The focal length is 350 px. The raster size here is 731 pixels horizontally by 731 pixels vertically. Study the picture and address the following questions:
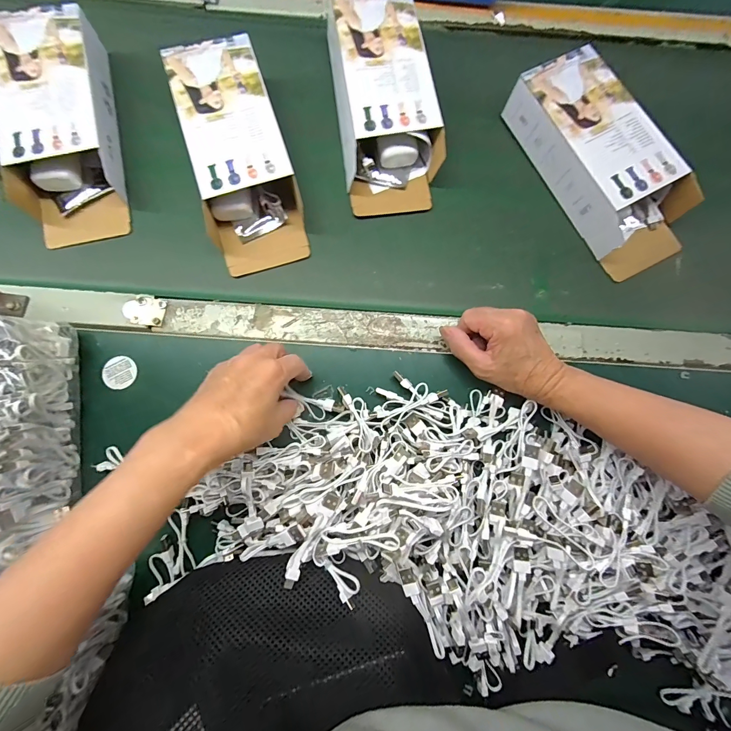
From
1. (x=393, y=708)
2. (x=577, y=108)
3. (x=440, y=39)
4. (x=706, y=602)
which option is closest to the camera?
(x=393, y=708)

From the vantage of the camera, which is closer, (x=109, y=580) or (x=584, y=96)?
(x=109, y=580)

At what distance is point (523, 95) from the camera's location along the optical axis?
0.398 m

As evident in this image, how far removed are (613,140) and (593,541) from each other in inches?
16.24

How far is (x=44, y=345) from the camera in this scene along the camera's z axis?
1.042 ft

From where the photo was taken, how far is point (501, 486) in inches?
13.00

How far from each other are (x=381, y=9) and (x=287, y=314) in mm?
367

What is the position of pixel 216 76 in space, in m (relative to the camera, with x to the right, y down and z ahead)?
(-0.164, -0.317, 0.382)

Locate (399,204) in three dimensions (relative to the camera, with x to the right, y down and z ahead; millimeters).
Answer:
(41, -191, 413)

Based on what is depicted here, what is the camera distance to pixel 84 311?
1.233ft

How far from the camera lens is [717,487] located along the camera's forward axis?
9.68 inches

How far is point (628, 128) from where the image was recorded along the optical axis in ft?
1.242

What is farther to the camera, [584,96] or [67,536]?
[584,96]

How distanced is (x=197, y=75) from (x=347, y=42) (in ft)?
0.557

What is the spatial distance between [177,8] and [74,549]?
24.84 inches

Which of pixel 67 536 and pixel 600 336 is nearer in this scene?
pixel 67 536

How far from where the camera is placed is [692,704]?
0.315 m

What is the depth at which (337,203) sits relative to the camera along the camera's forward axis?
41.7cm

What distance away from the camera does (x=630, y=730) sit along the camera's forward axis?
0.209m

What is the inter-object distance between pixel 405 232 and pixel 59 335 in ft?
1.232

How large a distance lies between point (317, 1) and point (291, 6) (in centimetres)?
3.5

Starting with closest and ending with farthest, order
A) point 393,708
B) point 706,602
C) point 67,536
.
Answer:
point 67,536 < point 393,708 < point 706,602

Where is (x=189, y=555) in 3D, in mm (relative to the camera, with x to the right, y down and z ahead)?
(-168, 182, 332)
